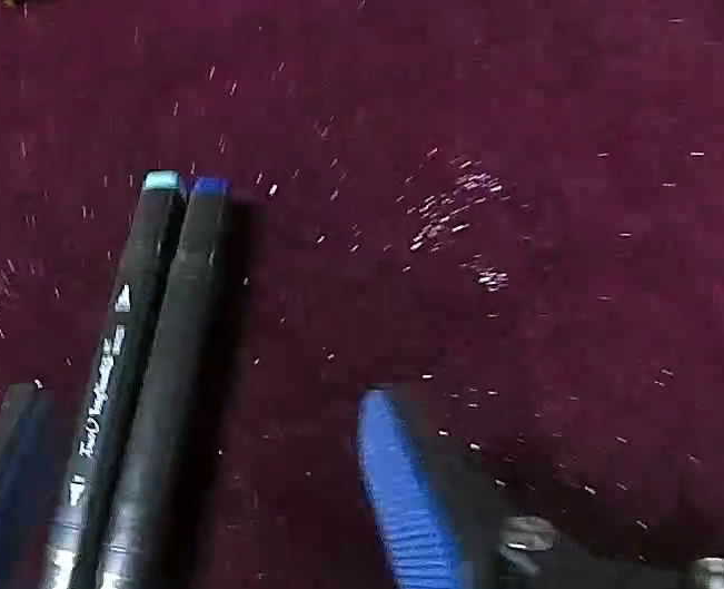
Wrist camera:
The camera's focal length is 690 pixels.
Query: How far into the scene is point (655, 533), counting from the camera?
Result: I'd estimate 147 millimetres.
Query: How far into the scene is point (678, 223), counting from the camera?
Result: I'd estimate 188 millimetres.
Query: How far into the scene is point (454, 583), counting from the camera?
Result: I'd estimate 76 millimetres.
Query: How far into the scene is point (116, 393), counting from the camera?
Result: I'd estimate 168 millimetres.
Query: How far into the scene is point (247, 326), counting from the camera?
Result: I'd estimate 191 millimetres.
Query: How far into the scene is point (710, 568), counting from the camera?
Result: I'd estimate 79 millimetres.
